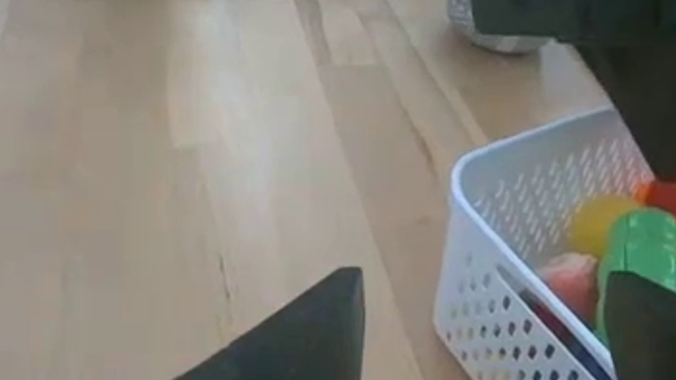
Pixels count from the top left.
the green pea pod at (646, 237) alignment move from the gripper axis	Right by 2.9in / down by 1.6in
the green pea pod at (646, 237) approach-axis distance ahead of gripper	4.9in
